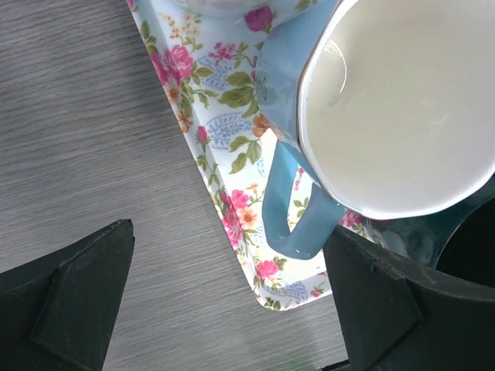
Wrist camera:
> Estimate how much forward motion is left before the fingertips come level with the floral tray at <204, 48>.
About 0.105m
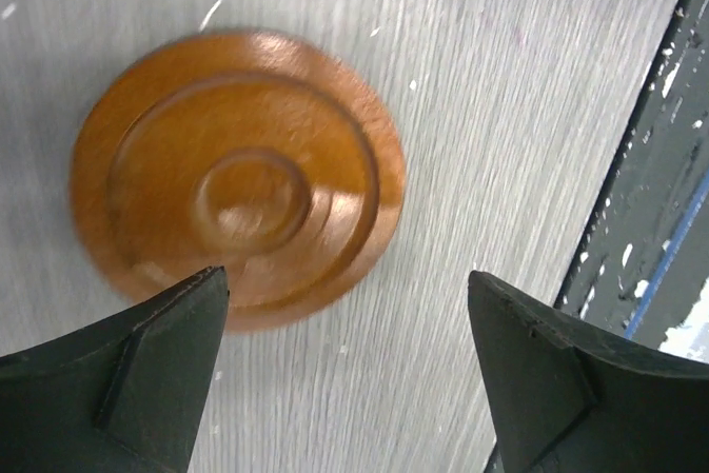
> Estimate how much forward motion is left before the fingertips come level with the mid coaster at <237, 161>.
About 0.029m
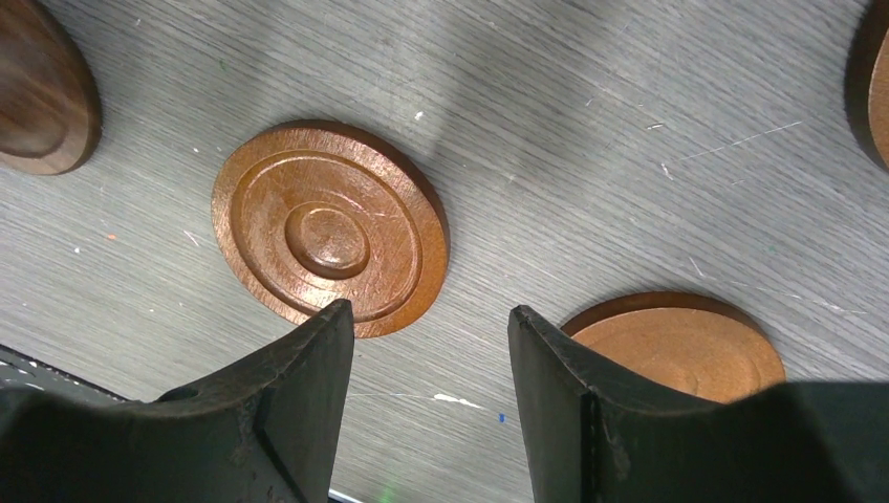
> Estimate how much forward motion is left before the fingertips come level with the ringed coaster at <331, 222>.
About 0.059m
